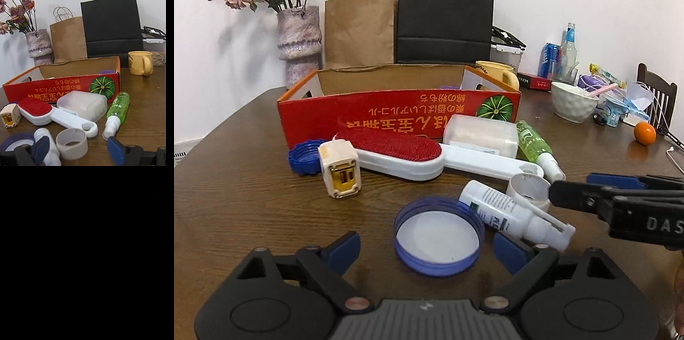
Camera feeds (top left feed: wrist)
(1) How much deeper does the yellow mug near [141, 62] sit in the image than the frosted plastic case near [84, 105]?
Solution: My estimate is 216 mm.
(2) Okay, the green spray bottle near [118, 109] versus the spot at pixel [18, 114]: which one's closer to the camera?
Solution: The green spray bottle near [118, 109] sits closer.
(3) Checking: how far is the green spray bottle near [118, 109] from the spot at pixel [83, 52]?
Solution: My estimate is 492 mm.
